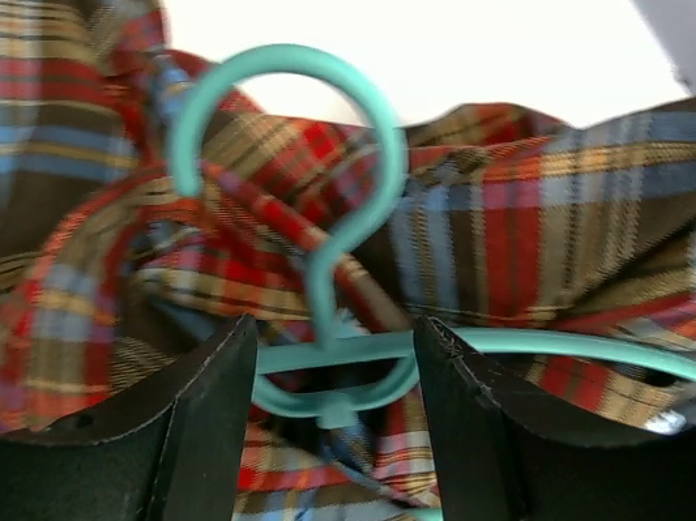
the cloth at pixel <615, 229> from gripper fingertips	8.4 cm
